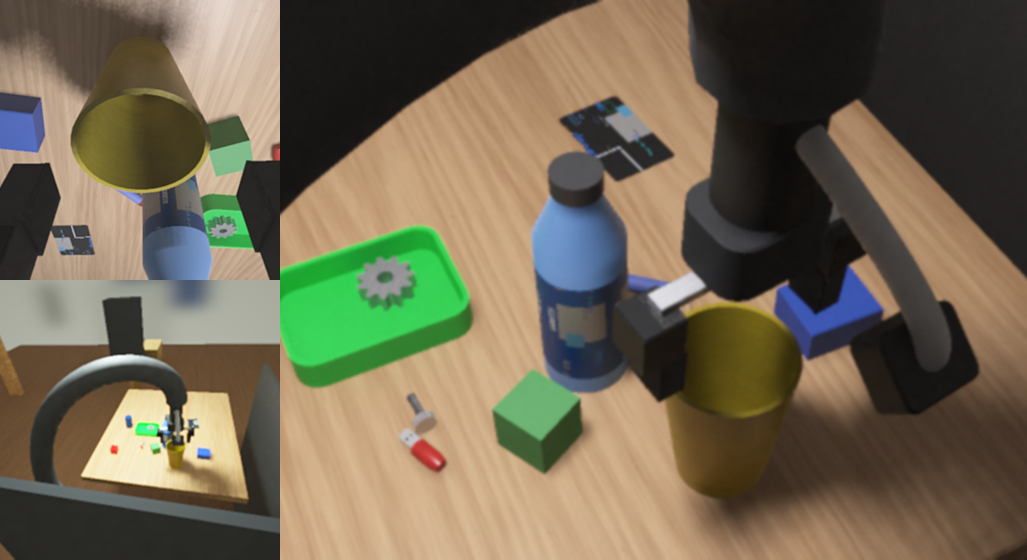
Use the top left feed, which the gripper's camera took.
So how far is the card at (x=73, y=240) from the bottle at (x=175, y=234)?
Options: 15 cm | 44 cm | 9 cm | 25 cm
25 cm
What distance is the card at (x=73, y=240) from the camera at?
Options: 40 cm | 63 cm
40 cm
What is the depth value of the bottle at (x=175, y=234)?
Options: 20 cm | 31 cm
20 cm
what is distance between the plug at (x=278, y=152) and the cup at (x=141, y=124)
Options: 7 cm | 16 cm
16 cm
